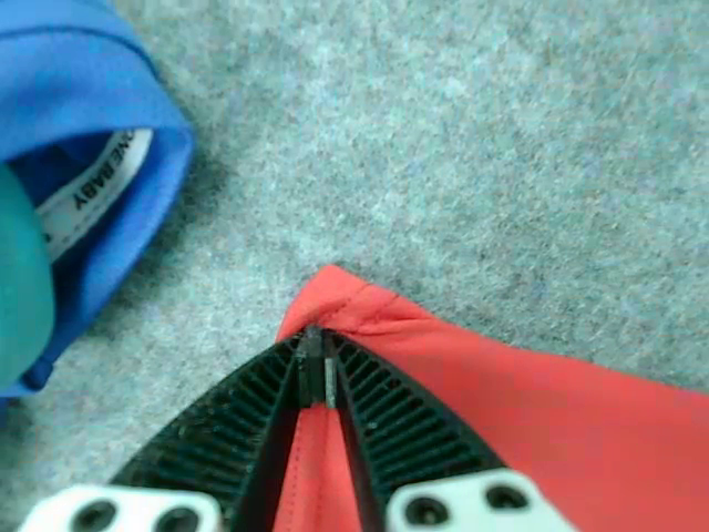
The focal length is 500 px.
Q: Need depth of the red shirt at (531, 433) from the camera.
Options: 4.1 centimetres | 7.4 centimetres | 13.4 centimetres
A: 13.4 centimetres
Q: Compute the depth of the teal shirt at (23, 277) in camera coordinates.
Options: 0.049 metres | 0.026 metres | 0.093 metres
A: 0.093 metres
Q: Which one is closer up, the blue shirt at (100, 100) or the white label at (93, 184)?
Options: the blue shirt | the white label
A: the blue shirt
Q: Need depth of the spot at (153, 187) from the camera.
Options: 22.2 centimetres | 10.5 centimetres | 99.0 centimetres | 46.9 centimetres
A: 10.5 centimetres
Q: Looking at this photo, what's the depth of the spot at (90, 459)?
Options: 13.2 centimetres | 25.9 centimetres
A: 13.2 centimetres
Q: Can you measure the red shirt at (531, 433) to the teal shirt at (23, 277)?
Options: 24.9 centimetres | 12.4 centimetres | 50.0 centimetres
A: 12.4 centimetres
